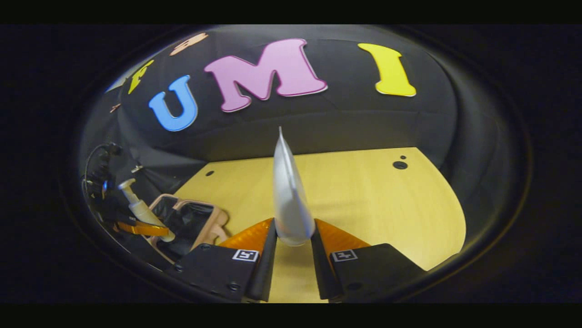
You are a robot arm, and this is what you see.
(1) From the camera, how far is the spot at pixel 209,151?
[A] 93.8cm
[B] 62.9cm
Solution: B
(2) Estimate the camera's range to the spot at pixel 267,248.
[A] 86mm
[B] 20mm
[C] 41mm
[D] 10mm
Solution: A
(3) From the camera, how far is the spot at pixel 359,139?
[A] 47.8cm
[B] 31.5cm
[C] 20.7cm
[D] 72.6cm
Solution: A
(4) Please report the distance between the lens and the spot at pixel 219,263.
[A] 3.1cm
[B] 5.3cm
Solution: B
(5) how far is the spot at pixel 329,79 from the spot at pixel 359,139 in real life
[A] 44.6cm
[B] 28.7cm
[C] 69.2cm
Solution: B
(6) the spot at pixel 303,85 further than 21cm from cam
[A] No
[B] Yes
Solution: B
